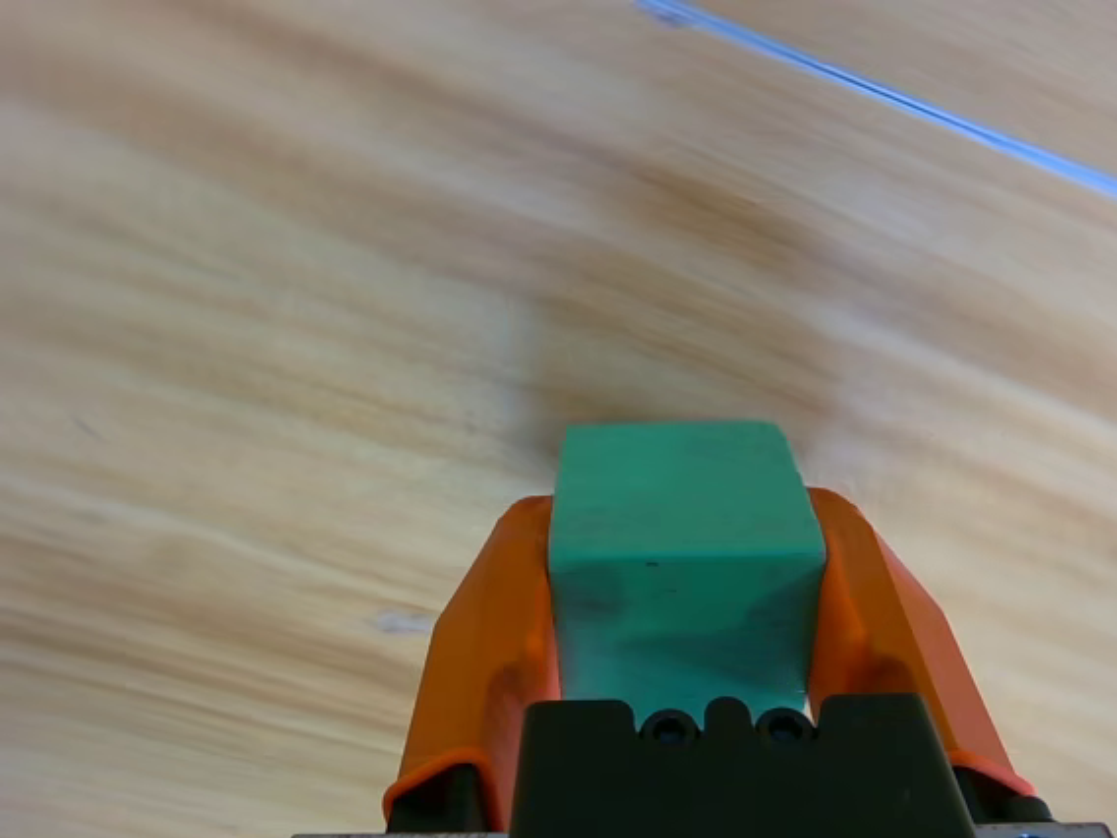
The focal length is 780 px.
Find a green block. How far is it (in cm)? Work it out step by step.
Position in the image: (689, 549)
Edges: (551, 575), (822, 568)
Size in pixels = √((822 - 551)² + (575 - 568)²) = 271 px
Actual size ≈ 4.0 cm
Distance from the camera = focal length · actual size / size in pixels = 780 · 4.0 / 271 = 11.5 cm
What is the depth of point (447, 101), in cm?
12.5
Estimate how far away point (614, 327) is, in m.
0.144
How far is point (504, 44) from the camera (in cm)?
12.0
